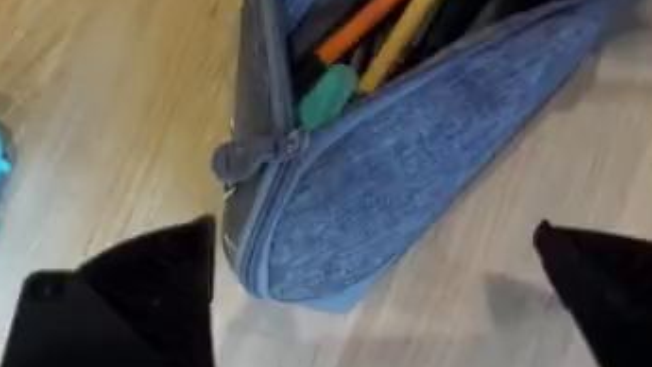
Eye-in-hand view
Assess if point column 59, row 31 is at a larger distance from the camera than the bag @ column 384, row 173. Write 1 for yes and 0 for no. 1
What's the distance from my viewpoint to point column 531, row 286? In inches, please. 13.6in
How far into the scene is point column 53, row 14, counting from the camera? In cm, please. 42.8cm
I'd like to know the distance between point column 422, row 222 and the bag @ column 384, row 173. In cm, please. 3.8cm
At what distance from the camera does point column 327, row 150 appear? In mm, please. 287mm
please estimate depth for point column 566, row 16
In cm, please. 31.4cm
